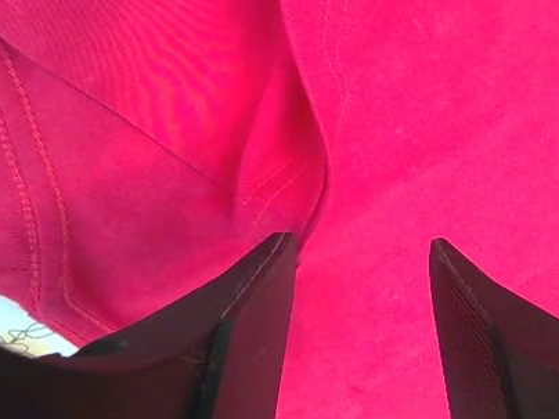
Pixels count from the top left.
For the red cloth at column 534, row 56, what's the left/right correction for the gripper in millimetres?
64 mm to the right
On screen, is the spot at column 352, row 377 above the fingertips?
no
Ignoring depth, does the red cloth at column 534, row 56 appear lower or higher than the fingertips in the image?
higher
